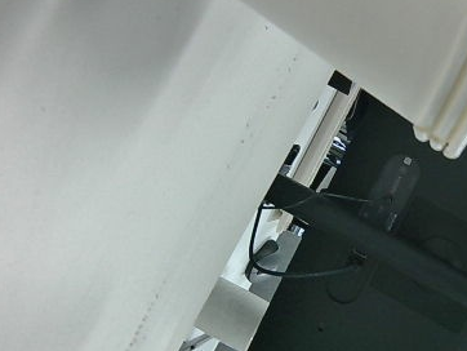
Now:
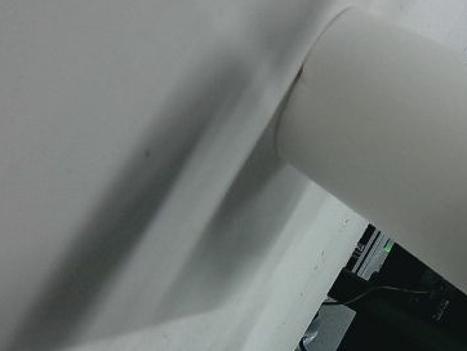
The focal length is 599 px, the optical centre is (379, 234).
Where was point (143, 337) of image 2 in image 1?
[14, 94]
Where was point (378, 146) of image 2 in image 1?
out of view
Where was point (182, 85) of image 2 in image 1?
out of view
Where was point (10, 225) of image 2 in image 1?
out of view
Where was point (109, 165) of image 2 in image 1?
out of view
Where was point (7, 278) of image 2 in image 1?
out of view
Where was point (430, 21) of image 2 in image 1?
out of view
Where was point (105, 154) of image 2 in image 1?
out of view
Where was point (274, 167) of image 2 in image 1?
out of view
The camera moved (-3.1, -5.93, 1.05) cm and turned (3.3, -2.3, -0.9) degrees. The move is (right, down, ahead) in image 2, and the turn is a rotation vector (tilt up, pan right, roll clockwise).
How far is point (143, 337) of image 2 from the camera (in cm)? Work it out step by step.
In image 1: (14, 94)
Lens distortion: small
Corrected for the turn = (14, 94) rotated by (-3.3, 2.3, 0.9) degrees = (52, 127)
Parallax in y = 127 - 337 = -210 px
Pixels from centre = 127 - 234 = -107 px
Depth = (focal length × move down - pixels from centre × move ahead) / parallax = (599 × (-5.93) - (-107) × 1.05) / (-210) = (-3552.07 - (-112.35)) / (-210) = -3439.72 / (-210) = 16.4 cm
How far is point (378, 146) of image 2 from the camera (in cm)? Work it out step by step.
In image 1: out of view, so can't triangulate
Estimated depth ≈ 14.8 cm
